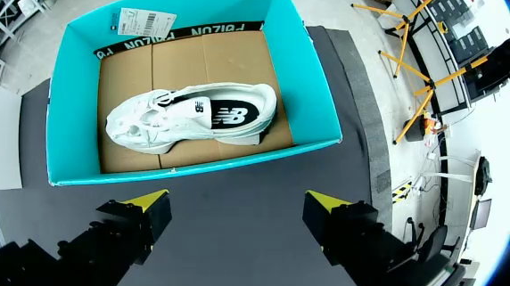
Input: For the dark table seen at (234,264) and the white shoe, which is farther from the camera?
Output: The dark table
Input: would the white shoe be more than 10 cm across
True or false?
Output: False
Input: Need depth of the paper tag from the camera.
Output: 27.5 cm
